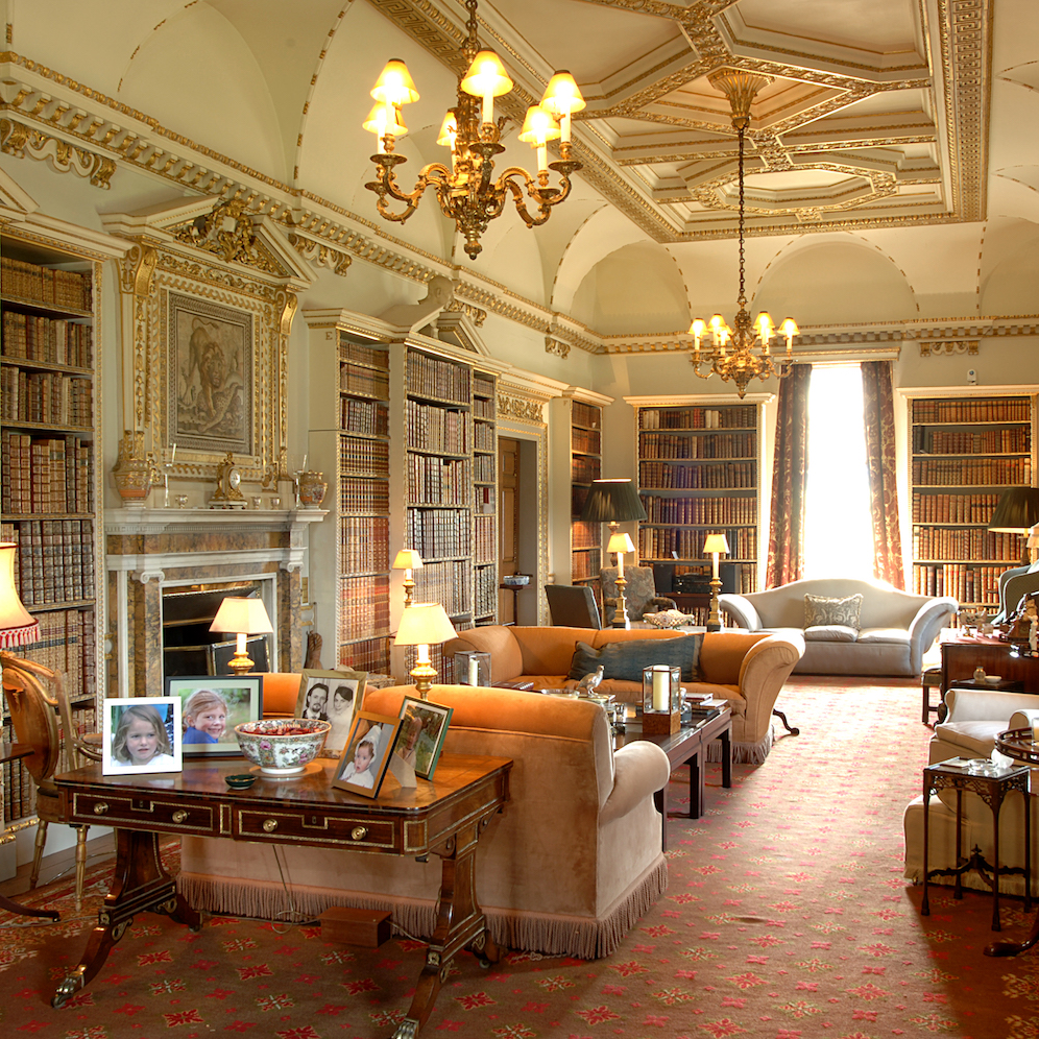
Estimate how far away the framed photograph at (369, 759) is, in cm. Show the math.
Opposite edges: (381, 715), (352, 793)
Actual size: about 26.5 cm
Apparent size = sqrt((381 - 352)^2 + (793 - 715)^2) = 83 px
Focal length: about 1070 px
Distance from the camera = focal length * actual size / apparent size = 1070 * 26.5 / 83 = 341.6 cm
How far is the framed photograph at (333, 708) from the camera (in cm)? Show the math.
Opposite edges: (331, 670), (331, 757)
Actual size: about 31.5 cm
Apparent size = 757 - 670 = 87 px
Distance from the camera = focal length * actual size / apparent size = 1070 * 31.5 / 87 = 387.4 cm
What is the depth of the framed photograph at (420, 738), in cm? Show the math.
Opposite edges: (418, 698), (396, 777)
Actual size: about 26.4 cm
Apparent size = sqrt((418 - 396)^2 + (777 - 698)^2) = 82 px
Distance from the camera = focal length * actual size / apparent size = 1070 * 26.4 / 82 = 344.5 cm
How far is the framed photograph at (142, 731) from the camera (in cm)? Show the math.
Opposite edges: (101, 749), (182, 749)
Actual size: about 27.6 cm
Apparent size = 182 - 101 = 81 px
Distance from the camera = focal length * actual size / apparent size = 1070 * 27.6 / 81 = 364.6 cm
